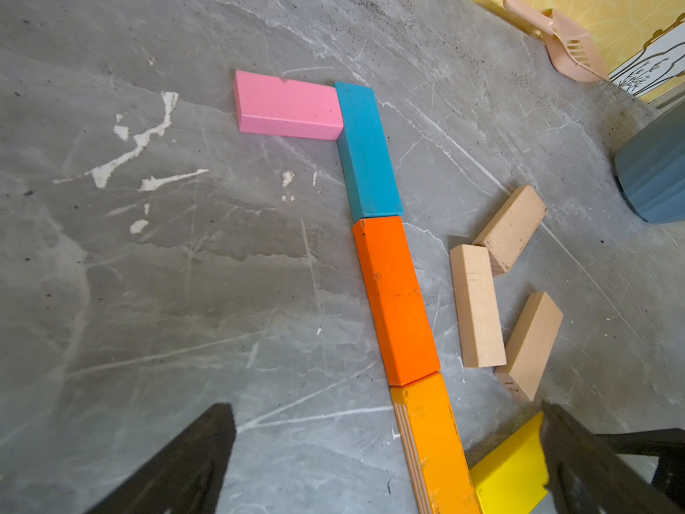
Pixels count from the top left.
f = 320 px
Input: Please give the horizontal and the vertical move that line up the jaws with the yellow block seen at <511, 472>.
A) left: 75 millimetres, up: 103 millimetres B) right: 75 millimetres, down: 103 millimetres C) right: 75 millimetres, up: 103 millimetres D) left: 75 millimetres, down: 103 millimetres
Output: B
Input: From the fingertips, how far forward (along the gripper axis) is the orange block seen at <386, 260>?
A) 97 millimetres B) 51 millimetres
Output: A
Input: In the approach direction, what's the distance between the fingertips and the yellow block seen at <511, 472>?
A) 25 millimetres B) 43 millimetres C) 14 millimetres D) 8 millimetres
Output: B
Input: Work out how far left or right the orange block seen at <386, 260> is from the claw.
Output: right: 3 millimetres
